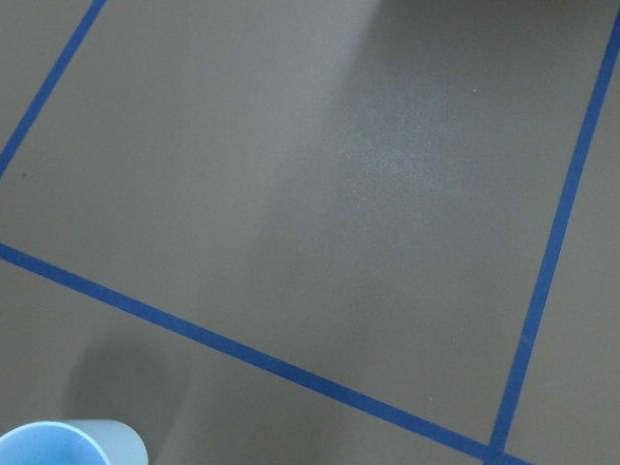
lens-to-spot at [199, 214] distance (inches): 14
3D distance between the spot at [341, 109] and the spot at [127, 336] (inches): 9
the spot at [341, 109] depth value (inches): 15
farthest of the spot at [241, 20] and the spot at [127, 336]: spot at [241, 20]
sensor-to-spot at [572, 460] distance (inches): 13
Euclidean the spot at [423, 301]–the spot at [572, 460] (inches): 5
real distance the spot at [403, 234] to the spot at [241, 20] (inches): 8
